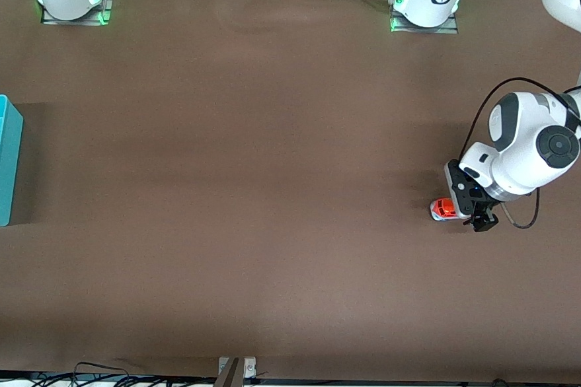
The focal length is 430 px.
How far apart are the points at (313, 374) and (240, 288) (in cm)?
24.4
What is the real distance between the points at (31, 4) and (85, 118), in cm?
41.4
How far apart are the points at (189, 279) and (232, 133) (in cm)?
39.0
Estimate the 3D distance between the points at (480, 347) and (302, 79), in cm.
78.4
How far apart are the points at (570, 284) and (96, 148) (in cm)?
121.2
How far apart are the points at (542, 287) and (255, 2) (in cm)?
104.6
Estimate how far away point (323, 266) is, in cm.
102.8
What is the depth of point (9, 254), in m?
1.04
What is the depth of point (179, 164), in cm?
111.1
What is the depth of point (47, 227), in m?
1.06
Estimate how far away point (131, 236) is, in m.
1.06
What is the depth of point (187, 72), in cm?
120.2
